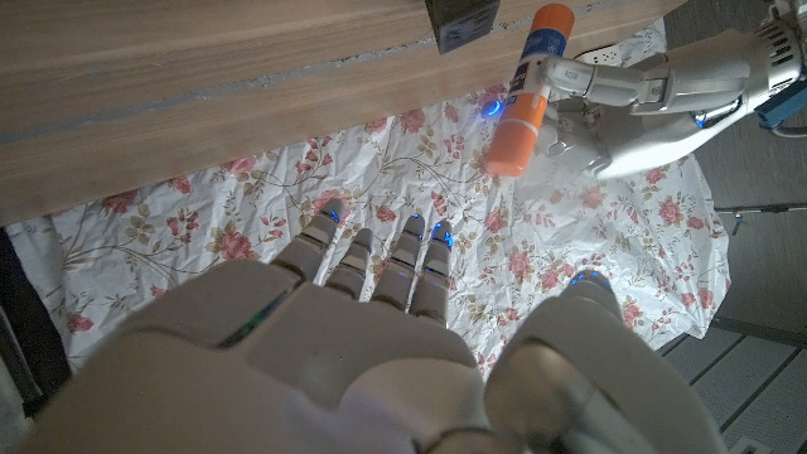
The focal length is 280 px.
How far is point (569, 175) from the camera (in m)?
0.731
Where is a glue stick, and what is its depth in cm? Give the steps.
Pixel: (525, 105)
Endpoints: (511, 83), (548, 95)
Size in the image = sqrt((548 - 511)^2 + (95 - 83)^2) = 39 px
Actual size: about 2.5 cm
Distance from the camera = focal length * actual size / size in the image = 280 * 2.5 / 39 = 17.9 cm
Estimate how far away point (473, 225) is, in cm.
67.8
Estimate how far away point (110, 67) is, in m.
0.227
